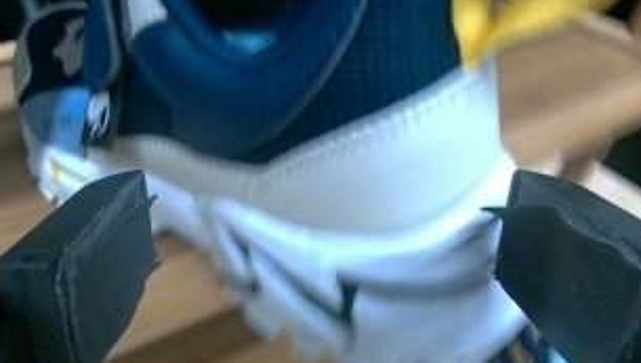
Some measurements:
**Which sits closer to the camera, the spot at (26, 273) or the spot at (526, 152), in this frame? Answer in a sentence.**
The spot at (26, 273) is closer to the camera.

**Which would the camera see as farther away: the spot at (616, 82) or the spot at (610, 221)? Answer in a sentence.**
That's the spot at (616, 82).

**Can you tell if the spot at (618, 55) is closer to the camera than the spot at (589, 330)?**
No

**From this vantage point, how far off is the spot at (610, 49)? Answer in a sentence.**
That's 11.0 inches.

